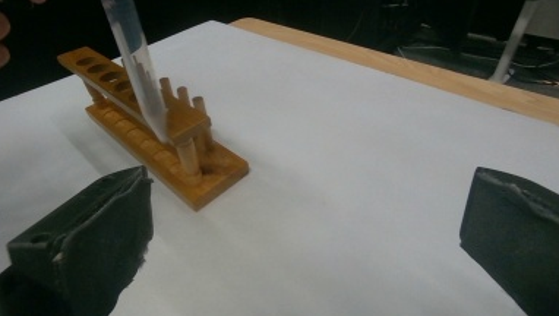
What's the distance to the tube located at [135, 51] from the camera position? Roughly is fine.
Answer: 19cm
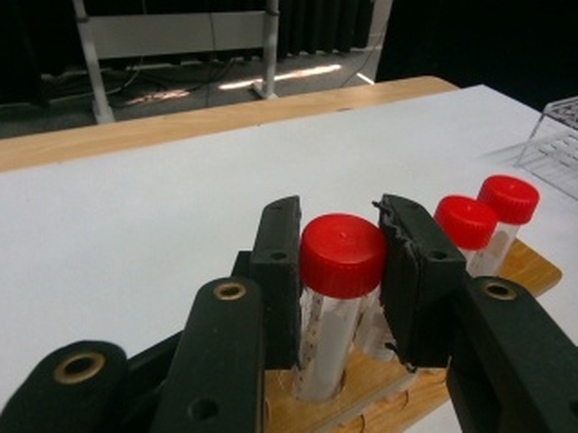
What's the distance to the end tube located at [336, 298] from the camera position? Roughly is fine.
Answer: 9cm
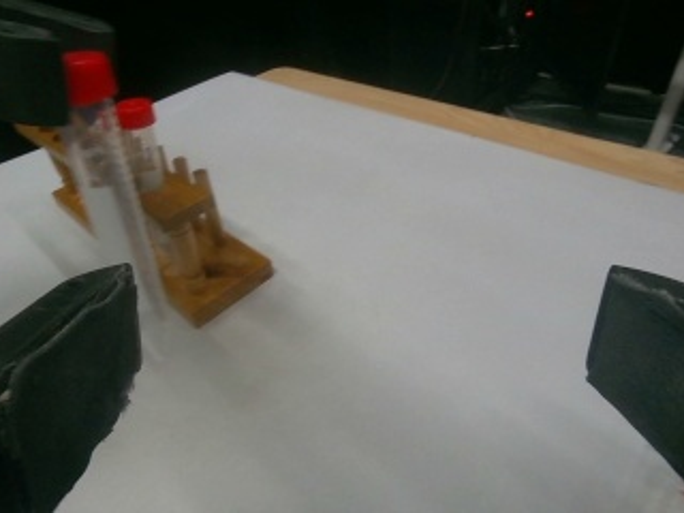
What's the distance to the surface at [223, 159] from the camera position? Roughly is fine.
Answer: 47cm
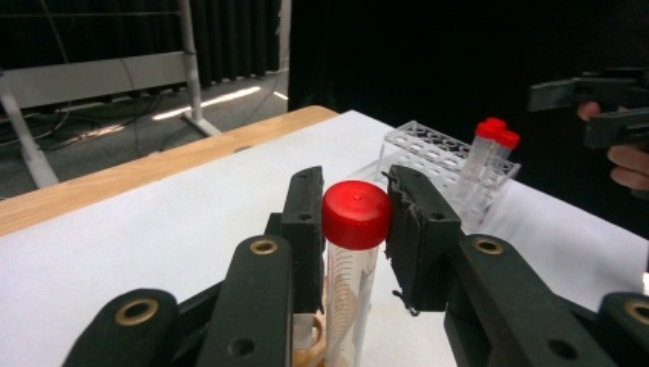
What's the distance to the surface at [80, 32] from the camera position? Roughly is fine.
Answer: 164cm
